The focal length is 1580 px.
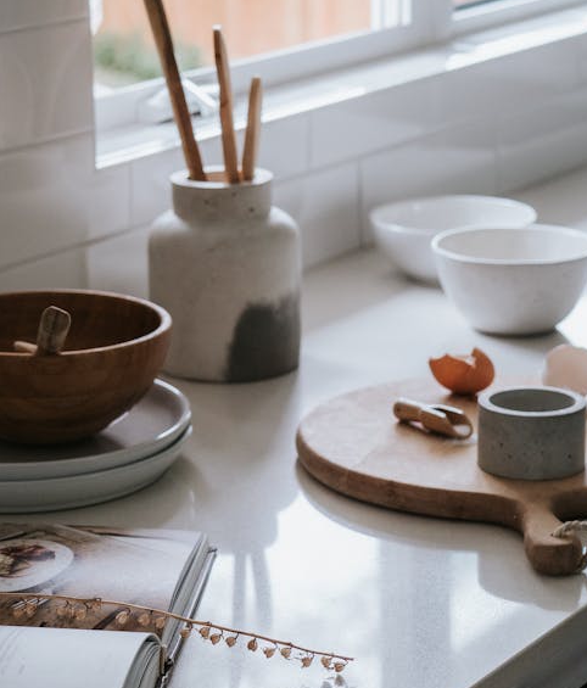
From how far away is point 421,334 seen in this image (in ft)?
5.93

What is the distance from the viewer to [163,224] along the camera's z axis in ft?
5.30

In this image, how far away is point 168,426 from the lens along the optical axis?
1.45 metres

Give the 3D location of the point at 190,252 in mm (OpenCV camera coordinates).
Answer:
(-103, -92, 1591)

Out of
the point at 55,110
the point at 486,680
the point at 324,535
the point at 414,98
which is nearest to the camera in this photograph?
the point at 486,680

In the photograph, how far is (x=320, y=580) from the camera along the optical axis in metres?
1.20

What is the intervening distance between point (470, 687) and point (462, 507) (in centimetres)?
26

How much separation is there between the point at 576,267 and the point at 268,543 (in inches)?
24.6

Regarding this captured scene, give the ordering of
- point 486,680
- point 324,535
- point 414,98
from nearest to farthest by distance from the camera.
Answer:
point 486,680 < point 324,535 < point 414,98

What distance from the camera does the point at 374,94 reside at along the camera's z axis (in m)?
2.13

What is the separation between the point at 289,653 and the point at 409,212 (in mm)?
1114

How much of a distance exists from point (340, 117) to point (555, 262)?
1.54ft

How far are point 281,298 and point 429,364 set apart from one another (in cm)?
17

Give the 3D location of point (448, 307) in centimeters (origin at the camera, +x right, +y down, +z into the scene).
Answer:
(19, -4, 191)

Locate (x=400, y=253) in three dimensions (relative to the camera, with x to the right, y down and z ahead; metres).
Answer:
(0.13, -0.11, 1.99)

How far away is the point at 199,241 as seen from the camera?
1.59m

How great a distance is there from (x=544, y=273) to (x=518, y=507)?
53cm

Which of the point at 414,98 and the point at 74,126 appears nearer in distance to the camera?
the point at 74,126

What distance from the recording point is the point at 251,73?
7.03 ft

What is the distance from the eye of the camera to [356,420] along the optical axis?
144 centimetres

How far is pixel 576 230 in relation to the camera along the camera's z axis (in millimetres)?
2071

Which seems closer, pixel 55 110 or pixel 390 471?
pixel 390 471

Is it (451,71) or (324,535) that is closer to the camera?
(324,535)
